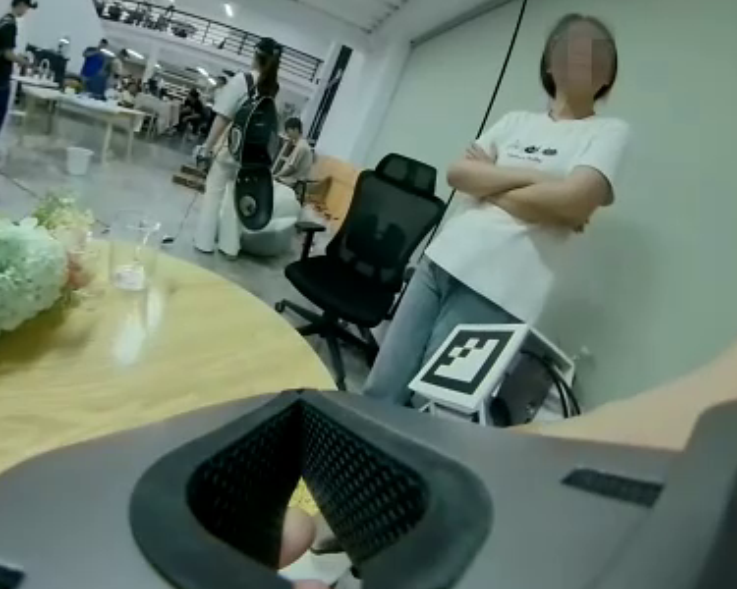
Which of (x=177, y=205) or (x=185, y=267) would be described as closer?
(x=185, y=267)

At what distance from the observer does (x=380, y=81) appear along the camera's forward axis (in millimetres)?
3029

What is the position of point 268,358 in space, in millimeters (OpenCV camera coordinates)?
(-126, 86, 370)

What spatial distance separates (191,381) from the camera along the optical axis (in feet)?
0.893

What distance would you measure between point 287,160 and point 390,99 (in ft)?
4.949

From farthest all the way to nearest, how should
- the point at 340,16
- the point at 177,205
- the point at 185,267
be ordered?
the point at 340,16
the point at 177,205
the point at 185,267

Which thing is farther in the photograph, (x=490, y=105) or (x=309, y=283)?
(x=490, y=105)

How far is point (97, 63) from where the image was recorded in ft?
6.419

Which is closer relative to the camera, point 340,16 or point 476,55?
point 476,55

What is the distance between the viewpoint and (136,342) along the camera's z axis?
26.9cm

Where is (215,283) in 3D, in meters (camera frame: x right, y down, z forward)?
(-0.258, -0.013, 0.460)

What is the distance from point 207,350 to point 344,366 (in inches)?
50.95

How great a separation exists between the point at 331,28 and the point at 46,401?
458.6cm

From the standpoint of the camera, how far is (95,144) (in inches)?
88.70

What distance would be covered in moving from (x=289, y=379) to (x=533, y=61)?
6.884ft

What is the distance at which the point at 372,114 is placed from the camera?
3203 mm

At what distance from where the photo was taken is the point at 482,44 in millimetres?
1822

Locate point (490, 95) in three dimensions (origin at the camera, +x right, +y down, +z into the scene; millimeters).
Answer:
(877, -1277, 1718)

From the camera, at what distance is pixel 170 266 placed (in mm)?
430

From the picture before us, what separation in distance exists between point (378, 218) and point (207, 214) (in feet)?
3.780

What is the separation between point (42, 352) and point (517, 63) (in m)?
2.367

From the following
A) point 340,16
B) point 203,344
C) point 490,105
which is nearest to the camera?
point 203,344

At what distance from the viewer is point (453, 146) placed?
6.629 feet
